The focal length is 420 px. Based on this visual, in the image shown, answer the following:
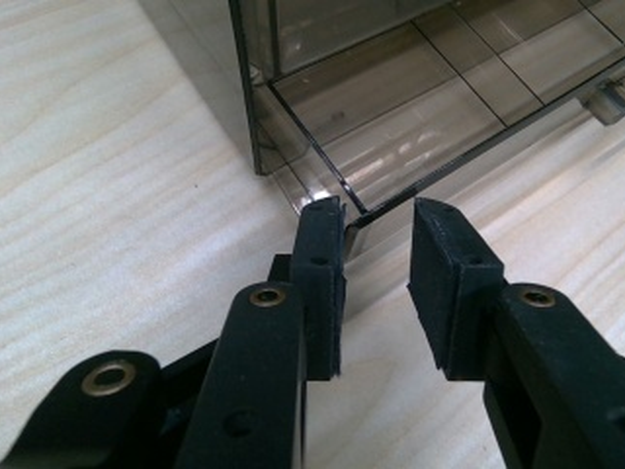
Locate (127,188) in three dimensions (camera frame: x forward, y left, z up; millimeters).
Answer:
(133, 56, 14)

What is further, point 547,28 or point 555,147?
point 547,28

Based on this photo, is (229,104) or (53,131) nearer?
(229,104)

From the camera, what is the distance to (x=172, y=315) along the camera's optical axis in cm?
12.0

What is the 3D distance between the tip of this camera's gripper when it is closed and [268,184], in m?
0.047

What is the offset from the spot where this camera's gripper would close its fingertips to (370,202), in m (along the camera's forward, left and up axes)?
(0.023, 0.001, 0.017)

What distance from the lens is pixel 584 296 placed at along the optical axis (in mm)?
126

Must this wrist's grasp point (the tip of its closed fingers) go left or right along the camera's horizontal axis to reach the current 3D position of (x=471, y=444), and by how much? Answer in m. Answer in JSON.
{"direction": "right", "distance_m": 0.023}

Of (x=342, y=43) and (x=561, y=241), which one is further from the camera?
(x=561, y=241)

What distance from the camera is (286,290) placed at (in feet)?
0.243

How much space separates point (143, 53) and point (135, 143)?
37mm

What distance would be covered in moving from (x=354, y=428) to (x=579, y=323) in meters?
0.068

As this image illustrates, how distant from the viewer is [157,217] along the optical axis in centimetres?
13.0

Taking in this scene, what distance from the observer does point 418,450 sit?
4.32 inches

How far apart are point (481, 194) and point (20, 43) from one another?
16.4cm

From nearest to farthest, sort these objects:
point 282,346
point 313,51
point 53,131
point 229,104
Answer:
point 282,346 → point 313,51 → point 229,104 → point 53,131

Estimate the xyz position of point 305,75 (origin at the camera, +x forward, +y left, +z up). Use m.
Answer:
(0.150, 0.002, 0.057)

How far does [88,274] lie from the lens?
0.124 m

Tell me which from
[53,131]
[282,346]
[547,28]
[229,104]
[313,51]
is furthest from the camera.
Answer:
[547,28]

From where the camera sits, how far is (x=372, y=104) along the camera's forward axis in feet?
0.484

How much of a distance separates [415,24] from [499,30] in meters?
0.035

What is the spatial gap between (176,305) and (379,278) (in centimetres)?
5.9

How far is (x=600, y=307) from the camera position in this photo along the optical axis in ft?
0.409

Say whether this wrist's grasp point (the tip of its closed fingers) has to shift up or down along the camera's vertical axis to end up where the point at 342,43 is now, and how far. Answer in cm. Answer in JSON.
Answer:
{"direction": "up", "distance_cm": 5.4}

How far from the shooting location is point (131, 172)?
13.5cm

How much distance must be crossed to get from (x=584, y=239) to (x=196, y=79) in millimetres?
139

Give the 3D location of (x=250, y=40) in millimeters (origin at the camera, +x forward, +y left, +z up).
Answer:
(86, 12, 39)
